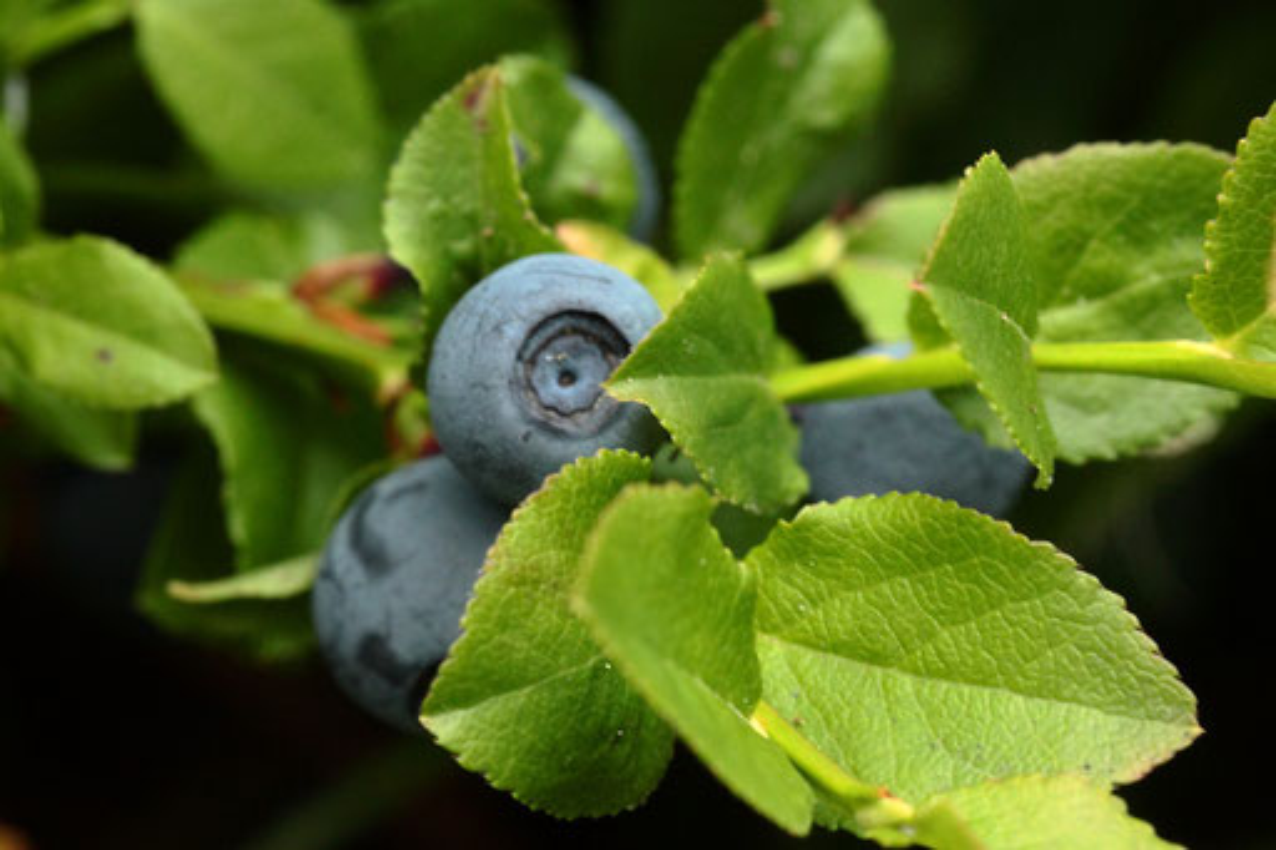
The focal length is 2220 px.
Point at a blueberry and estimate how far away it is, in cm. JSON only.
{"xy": [399, 584], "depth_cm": 7.7}
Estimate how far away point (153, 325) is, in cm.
8.2
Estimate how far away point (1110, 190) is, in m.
0.08
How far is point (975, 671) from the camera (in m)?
0.07
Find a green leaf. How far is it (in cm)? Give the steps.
Location: (953, 649)
Edges: (748, 564), (1197, 729)
Span in the image = sqrt((1197 - 748)^2 + (729 - 564)^2) = 478 px
Actual span: about 1.5 cm
Distance = focal length * actual span / span in the image = 2220 * 1.5 / 478 = 7.0 cm
